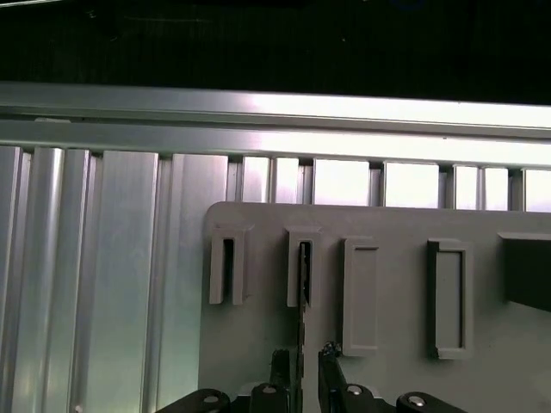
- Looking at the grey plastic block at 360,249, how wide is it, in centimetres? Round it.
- approximately 2cm
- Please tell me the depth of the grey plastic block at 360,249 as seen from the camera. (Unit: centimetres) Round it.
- approximately 17cm
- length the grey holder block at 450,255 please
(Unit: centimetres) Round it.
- approximately 6cm
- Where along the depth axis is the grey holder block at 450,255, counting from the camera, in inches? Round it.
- approximately 7in
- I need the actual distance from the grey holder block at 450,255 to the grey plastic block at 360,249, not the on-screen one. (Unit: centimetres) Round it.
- approximately 5cm
